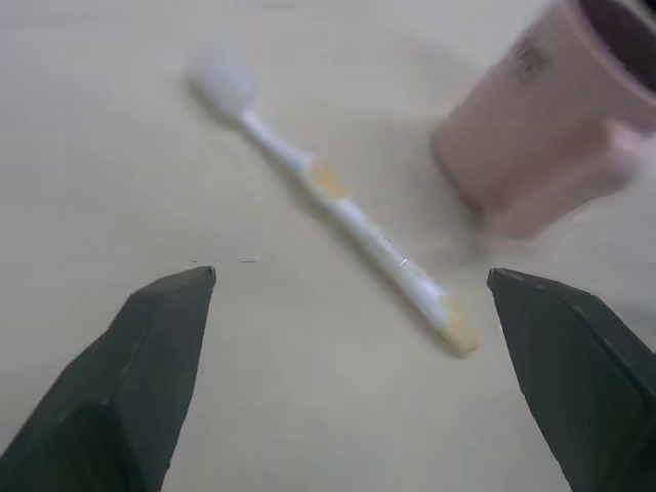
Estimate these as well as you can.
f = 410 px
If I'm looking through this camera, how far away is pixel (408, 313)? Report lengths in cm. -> 18.7 cm
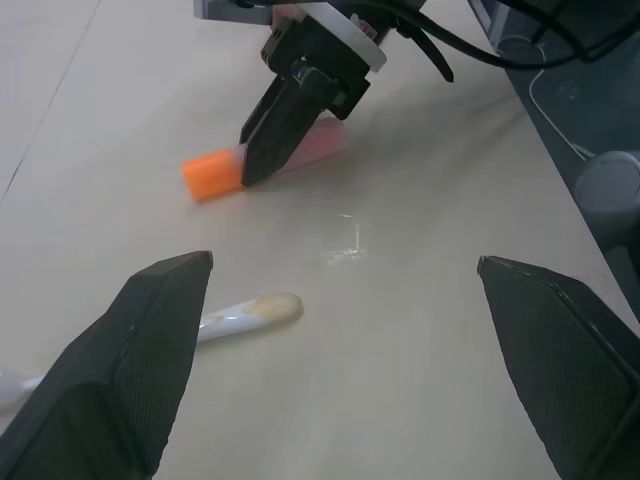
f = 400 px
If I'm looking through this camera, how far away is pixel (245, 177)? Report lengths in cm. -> 26.1 cm
